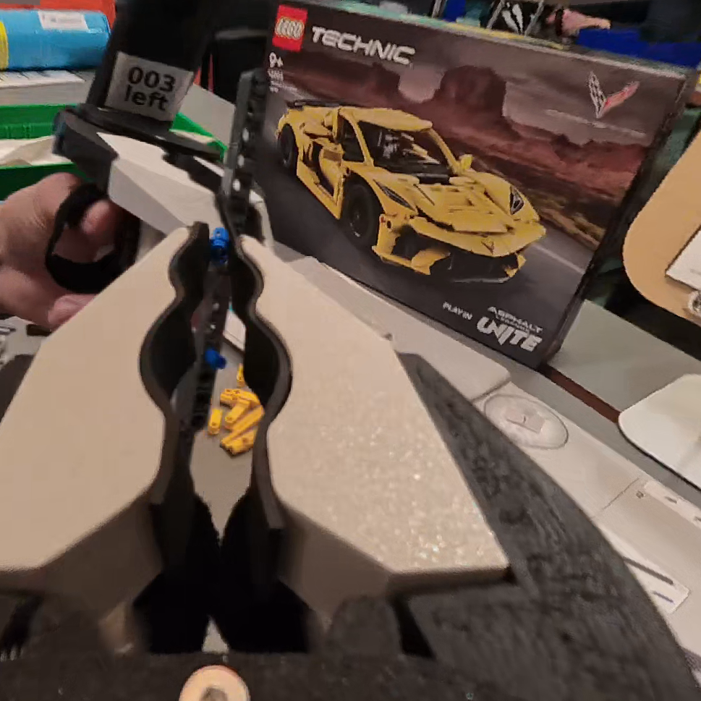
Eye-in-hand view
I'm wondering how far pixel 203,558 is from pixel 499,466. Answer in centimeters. approximately 29.9 centimeters
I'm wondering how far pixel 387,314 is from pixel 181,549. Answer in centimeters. approximately 34.9 centimeters
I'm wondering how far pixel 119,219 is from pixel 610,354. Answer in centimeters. approximately 55.7 centimeters
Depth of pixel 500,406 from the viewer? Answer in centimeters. approximately 53.4 centimeters
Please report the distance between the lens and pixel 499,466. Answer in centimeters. approximately 8.4 centimeters
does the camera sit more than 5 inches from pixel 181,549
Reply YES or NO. YES
